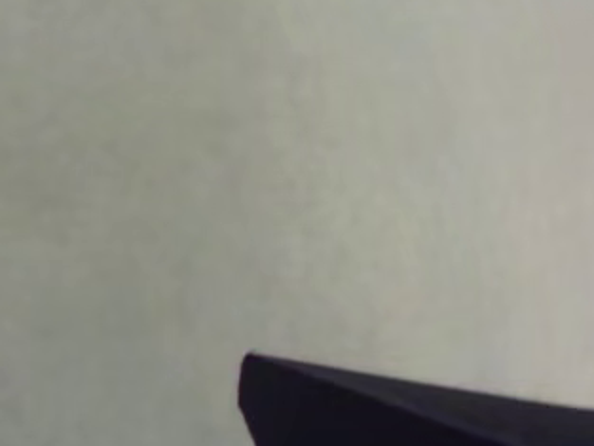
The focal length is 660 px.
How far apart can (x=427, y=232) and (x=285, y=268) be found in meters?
0.078

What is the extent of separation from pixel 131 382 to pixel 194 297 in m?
0.035

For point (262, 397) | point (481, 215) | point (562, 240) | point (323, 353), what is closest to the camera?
point (262, 397)

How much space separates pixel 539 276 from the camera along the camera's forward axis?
0.337m

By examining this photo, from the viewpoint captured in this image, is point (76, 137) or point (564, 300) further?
point (564, 300)

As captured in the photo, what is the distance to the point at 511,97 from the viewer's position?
0.328 meters

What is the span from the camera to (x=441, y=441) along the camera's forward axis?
69 mm

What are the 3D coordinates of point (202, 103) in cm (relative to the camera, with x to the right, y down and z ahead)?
(-3.1, -4.0, 21.8)

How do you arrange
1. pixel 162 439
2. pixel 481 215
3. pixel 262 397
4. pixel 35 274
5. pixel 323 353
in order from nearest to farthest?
pixel 262 397, pixel 35 274, pixel 162 439, pixel 323 353, pixel 481 215

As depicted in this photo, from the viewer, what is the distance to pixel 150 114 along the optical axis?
206 mm

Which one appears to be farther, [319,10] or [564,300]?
[564,300]

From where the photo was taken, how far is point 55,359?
185mm

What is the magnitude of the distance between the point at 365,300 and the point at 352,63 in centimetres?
9.3

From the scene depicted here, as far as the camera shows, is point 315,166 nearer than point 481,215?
Yes

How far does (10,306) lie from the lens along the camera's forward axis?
177mm

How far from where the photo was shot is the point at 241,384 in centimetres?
11.5

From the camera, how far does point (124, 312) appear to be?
198mm

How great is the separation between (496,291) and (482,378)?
4.1cm

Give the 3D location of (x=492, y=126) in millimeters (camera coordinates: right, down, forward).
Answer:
(100, -45, 315)

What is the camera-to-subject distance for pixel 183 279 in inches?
8.31

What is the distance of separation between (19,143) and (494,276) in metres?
0.227

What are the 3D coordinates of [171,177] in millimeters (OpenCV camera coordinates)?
(-41, -15, 210)

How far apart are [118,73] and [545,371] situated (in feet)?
0.903
